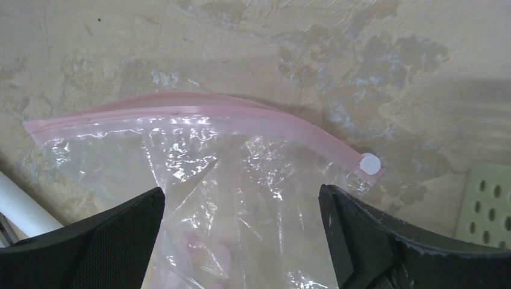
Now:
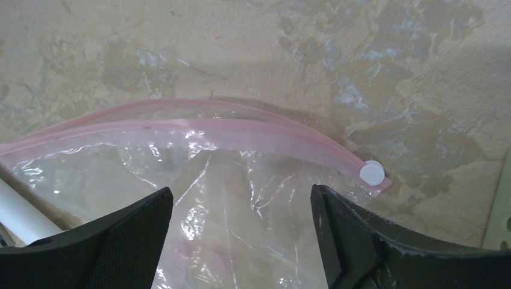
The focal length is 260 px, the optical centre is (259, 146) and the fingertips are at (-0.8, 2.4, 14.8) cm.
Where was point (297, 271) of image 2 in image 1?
[305, 262]
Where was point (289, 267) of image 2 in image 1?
[296, 259]
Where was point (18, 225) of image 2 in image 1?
[21, 218]
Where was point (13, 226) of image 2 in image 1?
[15, 218]
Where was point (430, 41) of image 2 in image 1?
[406, 72]
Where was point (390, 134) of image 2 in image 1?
[374, 149]
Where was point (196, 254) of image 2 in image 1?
[205, 245]
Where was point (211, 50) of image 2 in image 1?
[219, 73]
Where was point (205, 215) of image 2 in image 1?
[215, 208]
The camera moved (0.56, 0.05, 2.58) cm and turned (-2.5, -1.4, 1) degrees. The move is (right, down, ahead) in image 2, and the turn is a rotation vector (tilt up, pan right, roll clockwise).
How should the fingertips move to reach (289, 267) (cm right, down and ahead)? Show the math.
In image 1: (296, 259)
Lens distortion: too large to triangulate
Depth ≈ 20.8 cm
Right of the camera = (x - centre x) × depth / focal length = (289 - 259) × 20.8 / 260 = 2.4 cm
Down from the camera = (y - centre y) × depth / focal length = (267 - 146) × 20.8 / 260 = 9.7 cm
Offset = (right, down, depth) - fingertips = (2.4, 9.7, 20.8) - (-0.8, 2.4, 14.8) = (3.2, 7.3, 6.0) cm
Between the fingers? no
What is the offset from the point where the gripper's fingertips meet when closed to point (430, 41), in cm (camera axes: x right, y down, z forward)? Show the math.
In image 1: (406, 72)
Lens distortion: small
Corrected for the turn = (406, 72) rotated by (2.5, 1.4, -1) degrees = (415, 56)
Disparity in x = 415 - 430 = -15 px
Pixels from centre = 415 - 259 = 156 px
Depth = (focal length × move right - pixels from centre × move ahead) / disparity = (260 × 0.56 - 156 × 2.58) / (-15) = (145.6 - 402.48) / (-15) = -256.88 / (-15) = 17.1 cm
Right of the camera ≈ 11.4 cm
Down from the camera ≈ -7.1 cm
Offset = (right, down, depth) - fingertips = (11.4, -7.1, 17.1) - (-0.8, 2.4, 14.8) = (12.2, -9.5, 2.3) cm
Between the fingers? no
